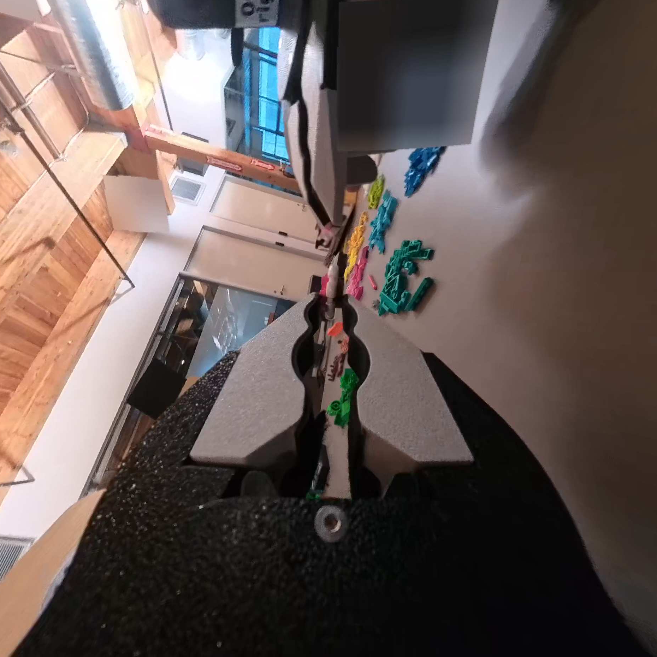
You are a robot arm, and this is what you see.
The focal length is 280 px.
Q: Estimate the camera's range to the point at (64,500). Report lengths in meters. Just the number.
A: 2.994
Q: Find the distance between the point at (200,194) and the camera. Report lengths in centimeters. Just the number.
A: 481.2
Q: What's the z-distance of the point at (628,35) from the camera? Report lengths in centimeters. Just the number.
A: 10.9
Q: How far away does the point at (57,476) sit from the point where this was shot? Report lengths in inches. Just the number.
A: 119.9
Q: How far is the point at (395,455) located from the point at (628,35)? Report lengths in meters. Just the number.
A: 0.180
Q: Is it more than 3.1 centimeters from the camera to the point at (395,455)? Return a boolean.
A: True
